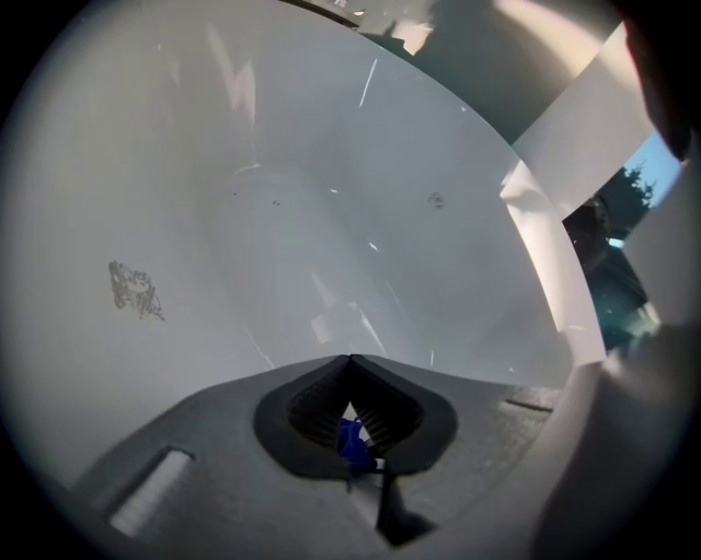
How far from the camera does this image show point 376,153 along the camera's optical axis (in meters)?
0.396

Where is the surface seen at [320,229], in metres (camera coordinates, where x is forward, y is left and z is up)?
(0.406, 0.074, 0.128)

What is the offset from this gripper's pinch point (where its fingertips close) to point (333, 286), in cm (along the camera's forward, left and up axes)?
(26.4, 4.5, 3.8)

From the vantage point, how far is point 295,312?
13.09 inches

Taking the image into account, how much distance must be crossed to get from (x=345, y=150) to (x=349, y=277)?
377 millimetres

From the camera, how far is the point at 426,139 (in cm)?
32.6

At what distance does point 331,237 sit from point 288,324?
0.751 feet

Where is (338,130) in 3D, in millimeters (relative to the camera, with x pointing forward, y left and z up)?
(393, 32, 444)

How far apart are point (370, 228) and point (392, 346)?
0.305m

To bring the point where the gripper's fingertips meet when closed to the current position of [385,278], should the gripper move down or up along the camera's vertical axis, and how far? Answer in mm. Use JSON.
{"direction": "up", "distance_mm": 56}

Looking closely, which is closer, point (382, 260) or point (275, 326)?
point (275, 326)

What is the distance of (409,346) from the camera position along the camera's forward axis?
379 millimetres

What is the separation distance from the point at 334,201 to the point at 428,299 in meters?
0.363

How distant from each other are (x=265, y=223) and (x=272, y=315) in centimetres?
22.1

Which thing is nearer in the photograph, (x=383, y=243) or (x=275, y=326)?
(x=275, y=326)

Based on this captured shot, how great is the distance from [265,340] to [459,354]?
0.464 metres

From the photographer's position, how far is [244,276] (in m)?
0.318

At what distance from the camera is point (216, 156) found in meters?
0.299

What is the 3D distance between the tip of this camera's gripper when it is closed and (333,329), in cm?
24.6

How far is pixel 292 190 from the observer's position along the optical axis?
0.408 meters

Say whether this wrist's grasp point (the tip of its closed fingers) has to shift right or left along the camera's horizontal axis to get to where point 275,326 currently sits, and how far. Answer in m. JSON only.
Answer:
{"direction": "left", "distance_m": 0.158}

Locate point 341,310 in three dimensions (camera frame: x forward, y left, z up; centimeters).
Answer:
(36.3, 1.9, -6.9)

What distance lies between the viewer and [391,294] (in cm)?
40.1

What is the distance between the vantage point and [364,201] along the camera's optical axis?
0.433 m
